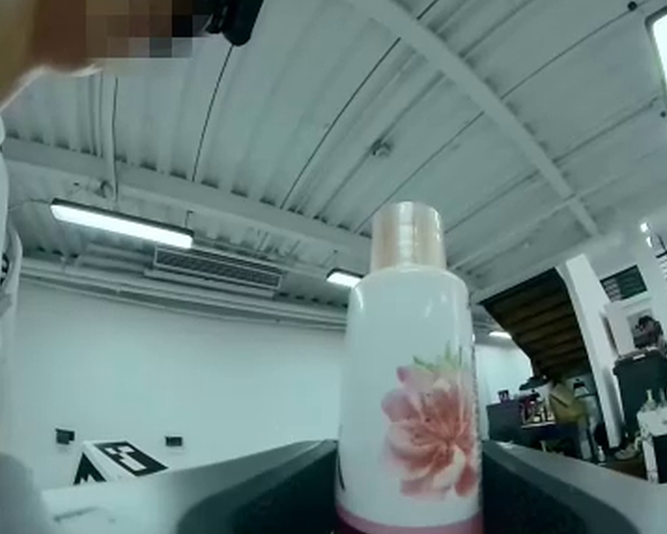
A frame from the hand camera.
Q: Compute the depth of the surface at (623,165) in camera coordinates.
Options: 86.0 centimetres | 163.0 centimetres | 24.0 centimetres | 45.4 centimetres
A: 163.0 centimetres
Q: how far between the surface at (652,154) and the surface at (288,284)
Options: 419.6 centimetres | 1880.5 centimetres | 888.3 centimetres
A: 419.6 centimetres
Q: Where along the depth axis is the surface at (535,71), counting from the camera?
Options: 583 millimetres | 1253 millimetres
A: 1253 millimetres
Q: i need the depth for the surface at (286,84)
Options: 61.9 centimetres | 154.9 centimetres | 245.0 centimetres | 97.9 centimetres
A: 154.9 centimetres
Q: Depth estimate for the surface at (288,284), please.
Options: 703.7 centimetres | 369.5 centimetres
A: 369.5 centimetres
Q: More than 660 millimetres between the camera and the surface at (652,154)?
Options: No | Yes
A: Yes
